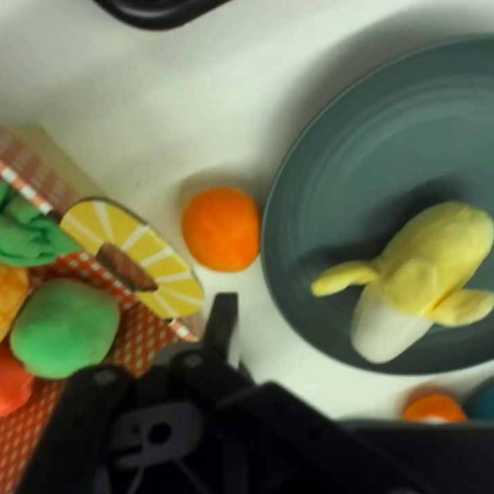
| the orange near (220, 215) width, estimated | 0.05m |
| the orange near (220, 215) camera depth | 0.31m |
